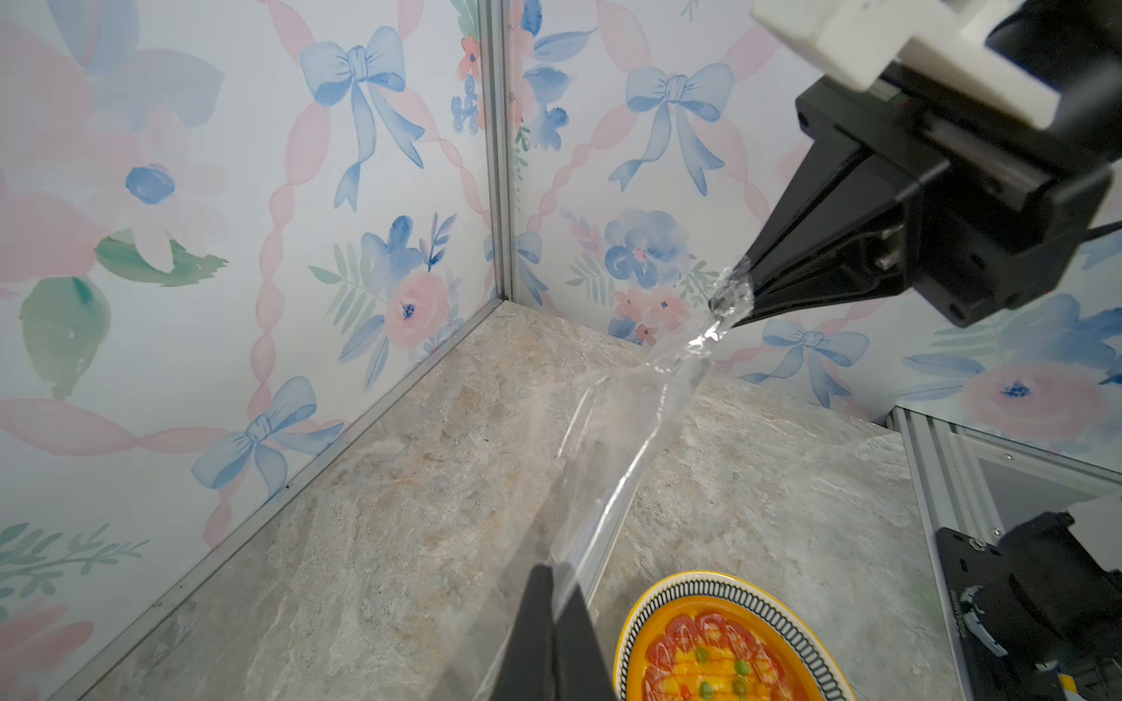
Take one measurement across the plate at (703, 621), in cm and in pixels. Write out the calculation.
Physical size ~ 18.0 cm
Edge pixels: (620, 636), (814, 636)
Size in pixels = 814 - 620 = 194 px
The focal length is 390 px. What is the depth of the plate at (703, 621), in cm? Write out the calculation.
Distance from the camera = focal length * physical size / size in pixels = 390 * 18.0 / 194 = 36.2 cm
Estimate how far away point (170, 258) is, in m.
0.35
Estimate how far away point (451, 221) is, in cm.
67.5
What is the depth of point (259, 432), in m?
0.46
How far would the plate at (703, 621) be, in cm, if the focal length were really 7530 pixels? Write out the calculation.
Distance from the camera = focal length * physical size / size in pixels = 7530 * 18.0 / 194 = 698.7 cm
